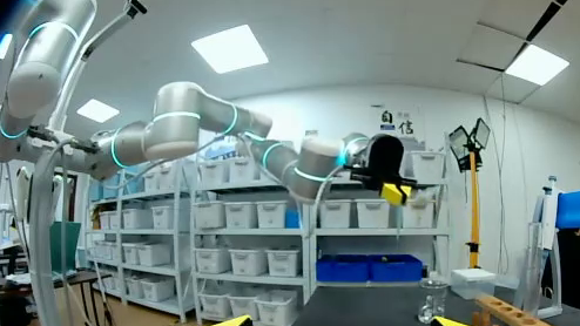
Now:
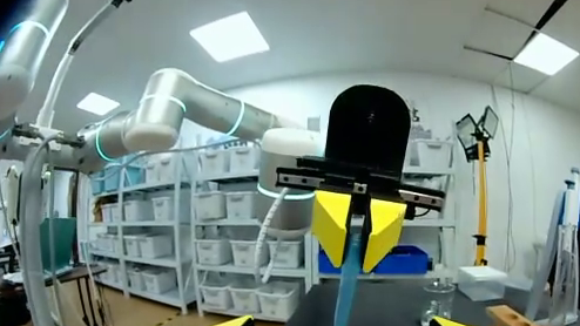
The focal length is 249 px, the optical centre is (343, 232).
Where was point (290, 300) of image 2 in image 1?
[288, 308]
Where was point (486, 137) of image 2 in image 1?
[478, 148]
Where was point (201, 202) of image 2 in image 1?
[200, 211]
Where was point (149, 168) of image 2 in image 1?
[148, 177]
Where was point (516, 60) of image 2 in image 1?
[507, 71]
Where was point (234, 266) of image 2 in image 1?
[232, 275]
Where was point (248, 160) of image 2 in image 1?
[247, 171]
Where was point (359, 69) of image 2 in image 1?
[354, 83]
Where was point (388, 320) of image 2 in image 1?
[388, 316]
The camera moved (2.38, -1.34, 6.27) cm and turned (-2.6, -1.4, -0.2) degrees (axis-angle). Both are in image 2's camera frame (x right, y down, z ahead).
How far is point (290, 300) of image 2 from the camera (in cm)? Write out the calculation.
In image 1: (288, 308)
Lens distortion: small
Corrected for the turn = (288, 308) rotated by (2.6, 1.4, 0.2) degrees = (295, 295)
Shift in x = 295 − 290 = 5 px, too small to triangulate
Depth ≈ 204.1 cm
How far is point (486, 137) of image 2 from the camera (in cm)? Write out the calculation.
In image 1: (478, 148)
Lens distortion: too large to triangulate
Depth ≈ 165.0 cm
